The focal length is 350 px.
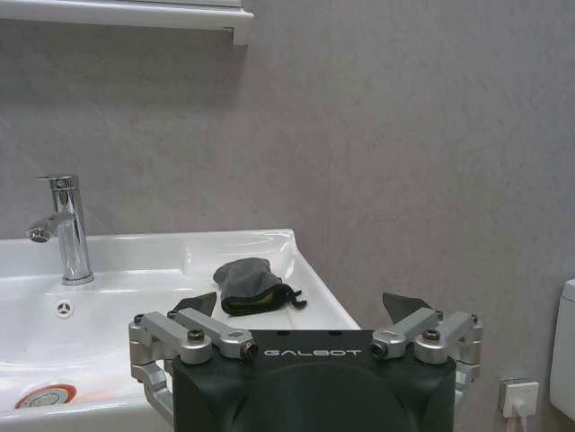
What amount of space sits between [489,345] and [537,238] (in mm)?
288

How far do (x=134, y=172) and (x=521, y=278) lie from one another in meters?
0.923

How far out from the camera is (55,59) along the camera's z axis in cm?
62.8

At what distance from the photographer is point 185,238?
69.4cm

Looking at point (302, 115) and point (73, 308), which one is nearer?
point (73, 308)

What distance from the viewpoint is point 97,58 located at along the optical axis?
638 mm

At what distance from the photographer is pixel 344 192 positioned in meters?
0.755

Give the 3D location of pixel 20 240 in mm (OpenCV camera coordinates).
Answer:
(-492, 41, 652)

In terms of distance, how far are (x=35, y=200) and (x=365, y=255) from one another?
673 mm

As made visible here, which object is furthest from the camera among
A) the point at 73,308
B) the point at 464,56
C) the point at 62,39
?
the point at 464,56

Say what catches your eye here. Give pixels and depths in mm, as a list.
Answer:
- towel (250, 284): 500 mm

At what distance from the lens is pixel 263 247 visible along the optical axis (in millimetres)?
702

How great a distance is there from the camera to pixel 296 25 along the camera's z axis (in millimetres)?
686

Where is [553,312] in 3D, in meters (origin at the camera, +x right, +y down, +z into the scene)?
(0.687, 0.238, 0.883)

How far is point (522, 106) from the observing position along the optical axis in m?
0.789

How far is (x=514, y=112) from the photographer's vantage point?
78.8 cm

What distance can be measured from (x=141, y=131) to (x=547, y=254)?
0.974 meters
